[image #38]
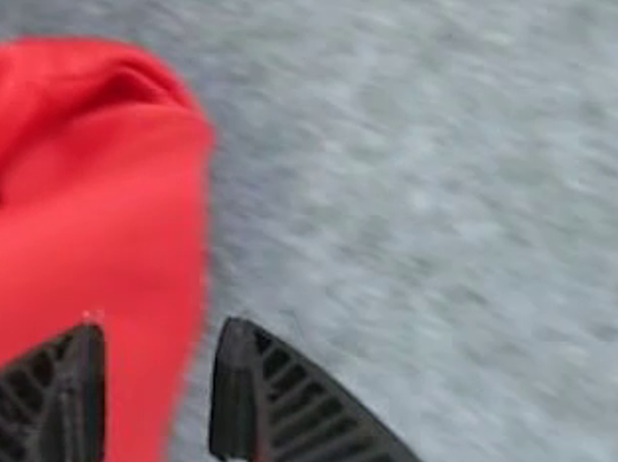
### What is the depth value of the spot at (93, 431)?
11.8cm

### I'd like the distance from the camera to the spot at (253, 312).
19.4cm

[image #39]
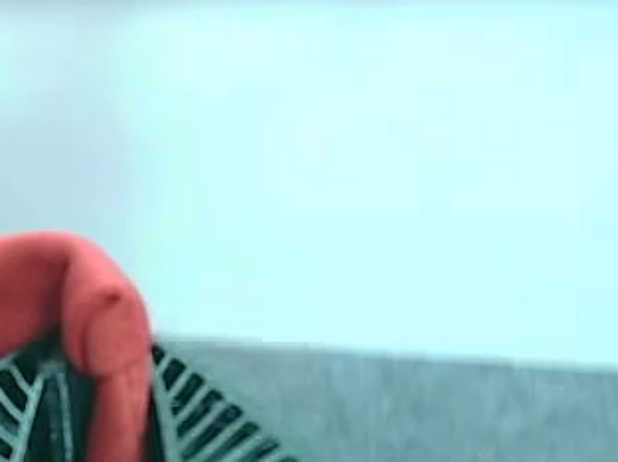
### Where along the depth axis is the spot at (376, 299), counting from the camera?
52.6cm

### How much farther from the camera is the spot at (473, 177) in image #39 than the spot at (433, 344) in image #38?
26.7cm

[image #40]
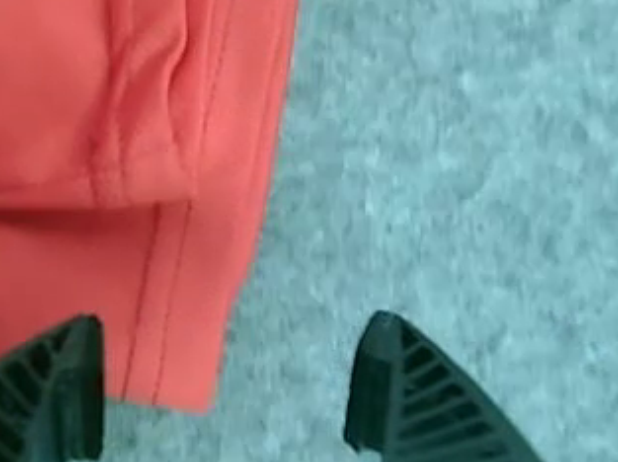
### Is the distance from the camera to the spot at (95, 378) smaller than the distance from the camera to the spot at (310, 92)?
yes

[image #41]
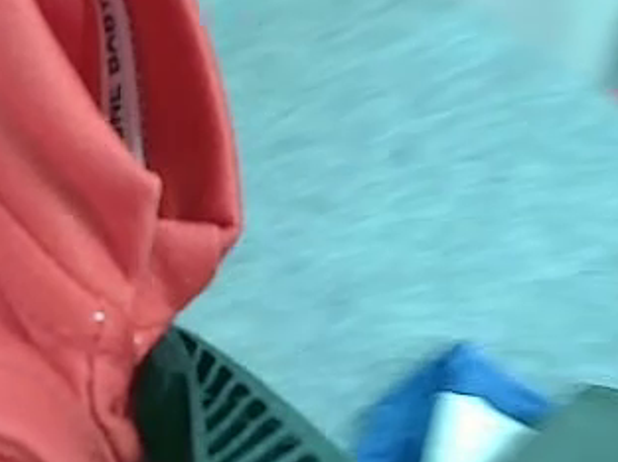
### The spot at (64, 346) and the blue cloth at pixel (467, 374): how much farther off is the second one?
28.8cm

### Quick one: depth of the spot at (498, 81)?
50.3cm

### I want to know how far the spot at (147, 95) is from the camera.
12.7cm

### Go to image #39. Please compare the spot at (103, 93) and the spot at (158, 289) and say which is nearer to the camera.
the spot at (103, 93)

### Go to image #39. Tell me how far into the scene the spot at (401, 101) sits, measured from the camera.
42.1cm

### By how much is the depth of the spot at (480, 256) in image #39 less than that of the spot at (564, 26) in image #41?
52.6cm

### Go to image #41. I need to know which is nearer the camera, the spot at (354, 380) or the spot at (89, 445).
the spot at (89, 445)

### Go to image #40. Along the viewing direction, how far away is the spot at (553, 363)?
20.3cm

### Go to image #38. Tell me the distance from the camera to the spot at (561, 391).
18.8cm

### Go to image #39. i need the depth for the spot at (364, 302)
53.0cm

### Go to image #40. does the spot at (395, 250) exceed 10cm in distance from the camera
yes

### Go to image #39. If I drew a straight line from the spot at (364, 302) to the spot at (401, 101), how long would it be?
14.9cm

